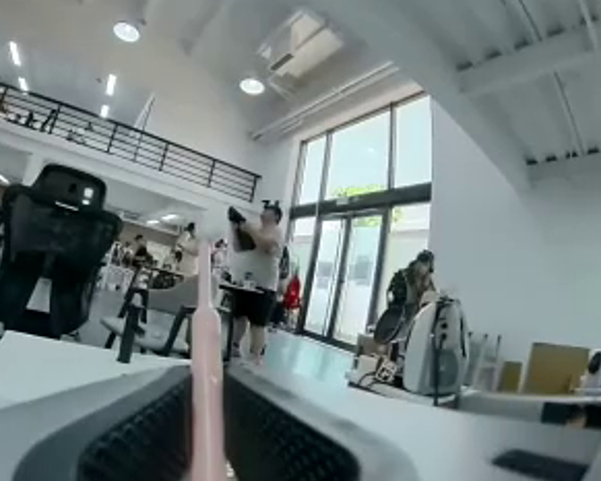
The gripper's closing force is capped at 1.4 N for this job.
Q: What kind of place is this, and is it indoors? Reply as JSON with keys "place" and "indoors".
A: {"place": "open workspace with a high ceiling and an upper level", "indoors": true}
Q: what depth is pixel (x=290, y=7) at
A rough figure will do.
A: 4.6 m
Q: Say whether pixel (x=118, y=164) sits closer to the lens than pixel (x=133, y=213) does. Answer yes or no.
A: yes
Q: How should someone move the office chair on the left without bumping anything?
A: Hold it by the backrest and roll it slowly, keeping clear of the nearby furniture.
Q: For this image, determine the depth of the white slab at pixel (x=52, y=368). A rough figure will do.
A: 0.5 m
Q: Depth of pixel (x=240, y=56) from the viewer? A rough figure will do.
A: 5.7 m
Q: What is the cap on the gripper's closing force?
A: The closing force is capped at 1.4 N.
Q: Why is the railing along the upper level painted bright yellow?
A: It isn't yellow; the railing along the upper level is black.
